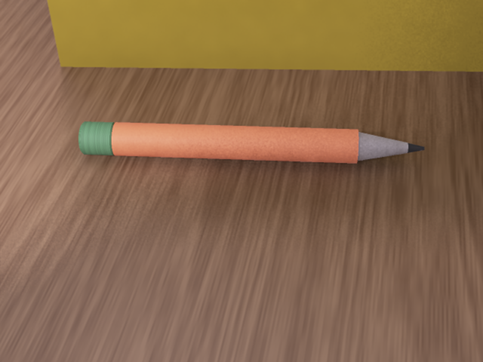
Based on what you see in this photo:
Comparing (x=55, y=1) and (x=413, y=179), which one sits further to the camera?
(x=55, y=1)

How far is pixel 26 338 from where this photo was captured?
0.863ft

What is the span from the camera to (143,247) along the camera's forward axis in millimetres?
294

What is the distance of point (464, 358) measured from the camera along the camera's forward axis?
25.3cm

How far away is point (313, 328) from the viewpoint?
0.263 metres

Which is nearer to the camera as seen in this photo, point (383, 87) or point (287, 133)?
point (287, 133)

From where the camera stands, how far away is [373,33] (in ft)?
1.213

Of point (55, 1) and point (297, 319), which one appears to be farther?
point (55, 1)

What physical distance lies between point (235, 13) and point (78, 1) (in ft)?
0.246

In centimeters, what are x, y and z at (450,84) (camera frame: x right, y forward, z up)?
(10.1, 37.2, 4.7)

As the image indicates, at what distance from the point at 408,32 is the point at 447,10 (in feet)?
0.067

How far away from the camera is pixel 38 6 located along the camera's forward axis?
1.445ft

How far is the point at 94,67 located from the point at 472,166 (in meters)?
0.190

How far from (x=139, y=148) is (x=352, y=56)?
0.119m

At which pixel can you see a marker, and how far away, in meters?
[236,142], 0.323 meters

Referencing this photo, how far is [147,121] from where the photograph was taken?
35.5 centimetres

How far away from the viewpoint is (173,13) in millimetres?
369

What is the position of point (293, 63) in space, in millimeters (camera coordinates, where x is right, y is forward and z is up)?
(26, 383, 58)
